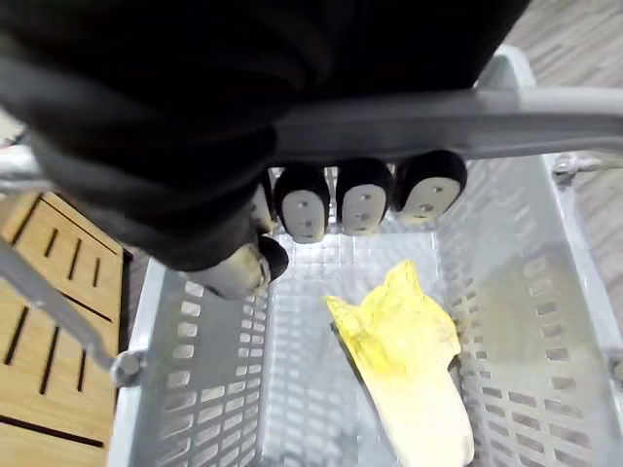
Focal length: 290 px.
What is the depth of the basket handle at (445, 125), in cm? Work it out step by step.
Real size ≈ 1.4 cm
Edge pixels: (444, 93), (446, 148)
Size in pixels = √((446 − 444)² + (148 − 93)²) = 55 px
Depth = focal length × real size / size in pixels = 290 × 1.4 / 55 = 7.4 cm
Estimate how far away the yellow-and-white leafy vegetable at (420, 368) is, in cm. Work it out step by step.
Real size ≈ 10.0 cm
Edge pixels: (369, 394), (459, 350)
Size in pixels = √((459 − 369)² + (394 − 350)²) = 100 px
Depth = focal length × real size / size in pixels = 290 × 10.0 / 100 = 29.0 cm
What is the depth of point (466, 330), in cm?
28.6
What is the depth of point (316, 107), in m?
0.070
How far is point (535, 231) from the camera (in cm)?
18.8
